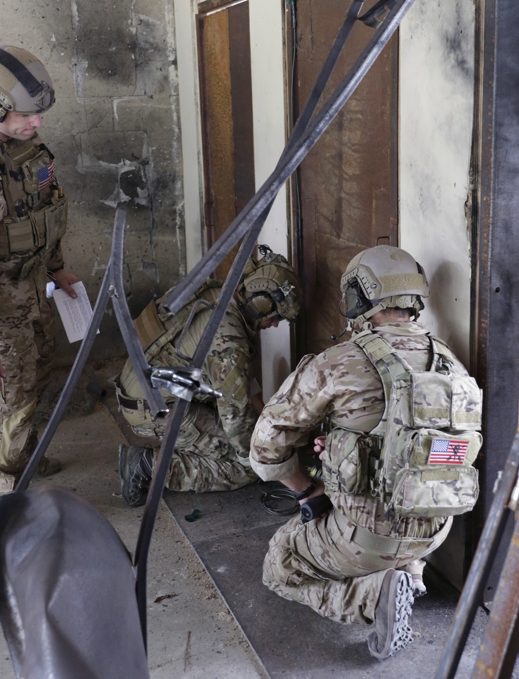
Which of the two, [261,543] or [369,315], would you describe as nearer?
[369,315]

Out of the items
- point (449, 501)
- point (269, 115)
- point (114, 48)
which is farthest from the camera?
point (114, 48)

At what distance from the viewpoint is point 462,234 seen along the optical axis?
2.42m

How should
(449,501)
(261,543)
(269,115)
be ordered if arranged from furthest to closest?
(269,115), (261,543), (449,501)

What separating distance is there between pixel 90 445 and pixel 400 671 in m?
2.56

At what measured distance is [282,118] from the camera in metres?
3.79

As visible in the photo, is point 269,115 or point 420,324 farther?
point 269,115

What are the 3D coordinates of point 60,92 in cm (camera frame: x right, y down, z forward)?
(-145, -180, 507)

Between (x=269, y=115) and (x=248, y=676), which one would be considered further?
(x=269, y=115)

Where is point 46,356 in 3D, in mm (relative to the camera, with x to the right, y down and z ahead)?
(-1303, 105, 4246)

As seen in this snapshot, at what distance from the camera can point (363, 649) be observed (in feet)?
8.09

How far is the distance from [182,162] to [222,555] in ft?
11.2

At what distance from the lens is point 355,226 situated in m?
3.28

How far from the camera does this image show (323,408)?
2.49 metres

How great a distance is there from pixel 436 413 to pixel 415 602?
0.92 metres

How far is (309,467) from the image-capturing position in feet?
10.9

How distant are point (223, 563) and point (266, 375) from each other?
5.20ft

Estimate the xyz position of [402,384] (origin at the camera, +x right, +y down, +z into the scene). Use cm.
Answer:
(46, 15, 225)

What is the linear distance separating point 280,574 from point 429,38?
2054 mm

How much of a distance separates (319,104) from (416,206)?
3.71 feet

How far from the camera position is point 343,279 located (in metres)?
2.66

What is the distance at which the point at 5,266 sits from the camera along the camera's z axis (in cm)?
365

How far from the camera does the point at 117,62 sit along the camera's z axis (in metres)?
5.17
